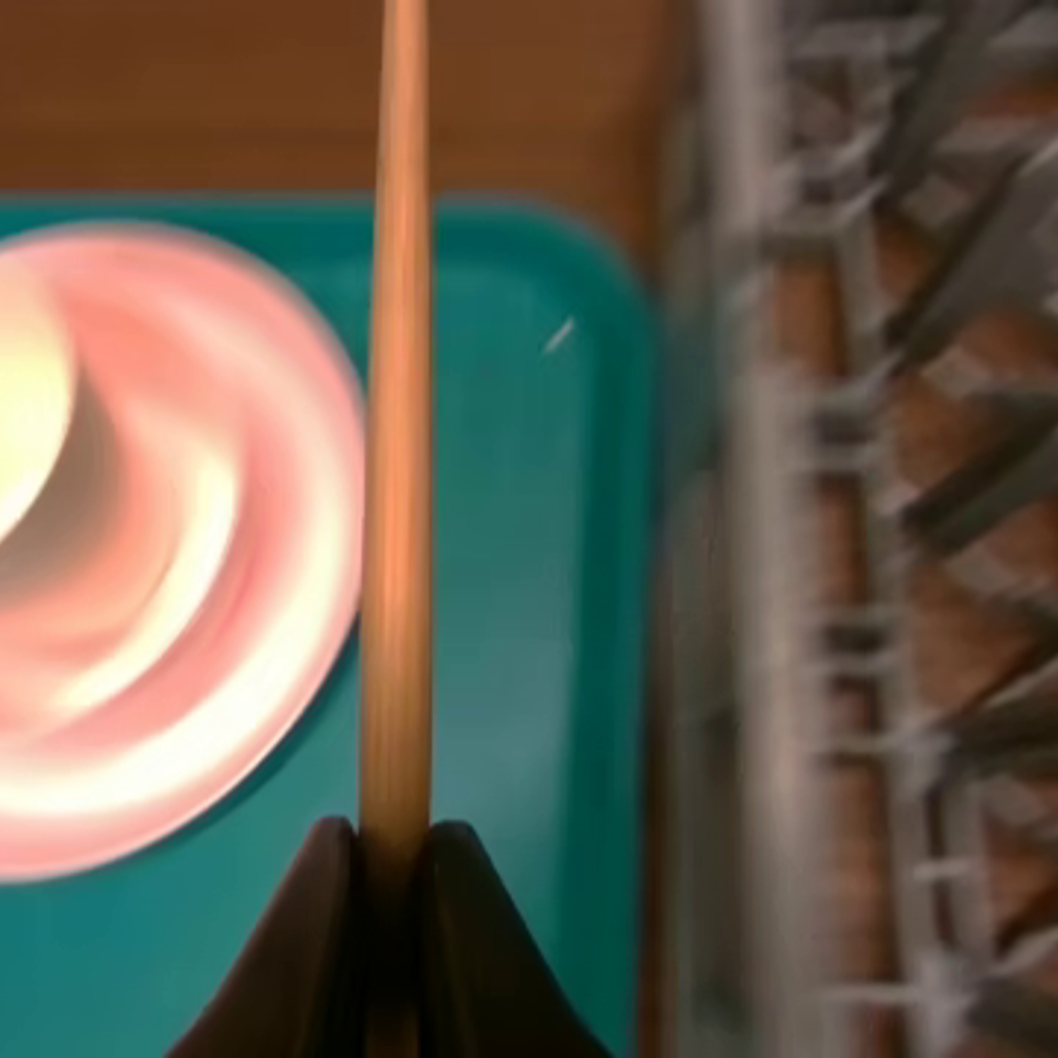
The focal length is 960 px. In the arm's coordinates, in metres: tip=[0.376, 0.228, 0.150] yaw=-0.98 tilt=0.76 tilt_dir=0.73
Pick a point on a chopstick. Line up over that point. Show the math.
Chopstick: pixel (398, 442)
Where the gripper would land: (469, 859)
Offset right in the picture ≈ 0.002 m
Offset up in the picture ≈ 0.043 m
Picture right, in the arm's axes = (cos(yaw), sin(yaw)) = (cos(-0.98), sin(-0.98)) = (0.557, -0.830)
Picture up, in the arm's axes = (-sin(yaw), cos(yaw)) = (0.830, 0.557)
Move = offset right × picture right + offset up × picture up = 0.002 × (0.557, -0.830) + 0.043 × (0.830, 0.557) = (0.037, 0.022) m
Goal = tip + move = (0.376, 0.228) + (0.037, 0.022) = (0.413, 0.250) m
Length of the move = √(0.037² + 0.022²) = 0.043 m
Lined up already (within 0.02 m)? 0.043 ≥ 0.02, so no
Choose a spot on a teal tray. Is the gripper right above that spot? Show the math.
Teal tray: pixel (559, 442)
Where the gripper would land: (469, 859)
Offset right in the picture ≈ 0.027 m
Offset up in the picture ≈ 0.112 m
Picture right, in the arm's axes = (cos(yaw), sin(yaw)) = (cos(-0.98), sin(-0.98)) = (0.557, -0.830)
Picture up, in the arm's axes = (-sin(yaw), cos(yaw)) = (0.830, 0.557)
Move = offset right × picture right + offset up × picture up = 0.027 × (0.557, -0.830) + 0.112 × (0.830, 0.557) = (0.108, 0.040) m
Goal = tip + move = (0.376, 0.228) + (0.108, 0.040) = (0.484, 0.268) m
Length of the move = √(0.108² + 0.040²) = 0.115 m
Lined up (within 0.02 m)? 0.115 ≥ 0.02, so no
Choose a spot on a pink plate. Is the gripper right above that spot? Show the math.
Pink plate: pixel (254, 662)
Where the gripper would land: (469, 859)
Offset right in the picture ≈ -0.054 m
Offset up in the picture ≈ 0.047 m
Picture right, in the arm's axes = (cos(yaw), sin(yaw)) = (cos(-0.98), sin(-0.98)) = (0.557, -0.830)
Picture up, in the arm's axes = (-sin(yaw), cos(yaw)) = (0.830, 0.557)
Move = offset right × picture right + offset up × picture up = -0.054 × (0.557, -0.830) + 0.047 × (0.830, 0.557) = (0.009, 0.071) m
Goal = tip + move = (0.376, 0.228) + (0.009, 0.071) = (0.385, 0.299) m
Length of the move = √(0.009² + 0.071²) = 0.072 m
Lined up (within 0.02 m)? 0.072 ≥ 0.02, so no
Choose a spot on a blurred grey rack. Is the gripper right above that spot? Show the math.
Blurred grey rack: pixel (868, 442)
Where the gripper would land: (469, 859)
Offset right in the picture ≈ 0.106 m
Offset up in the picture ≈ 0.105 m
Picture right, in the arm's axes = (cos(yaw), sin(yaw)) = (cos(-0.98), sin(-0.98)) = (0.557, -0.830)
Picture up, in the arm's axes = (-sin(yaw), cos(yaw)) = (0.830, 0.557)
Move = offset right × picture right + offset up × picture up = 0.106 × (0.557, -0.830) + 0.105 × (0.830, 0.557) = (0.146, -0.029) m
Goal = tip + move = (0.376, 0.228) + (0.146, -0.029) = (0.522, 0.199) m
Length of the move = √(0.146² + (-0.029)²) = 0.149 m
Lined up (within 0.02 m)? 0.149 ≥ 0.02, so no
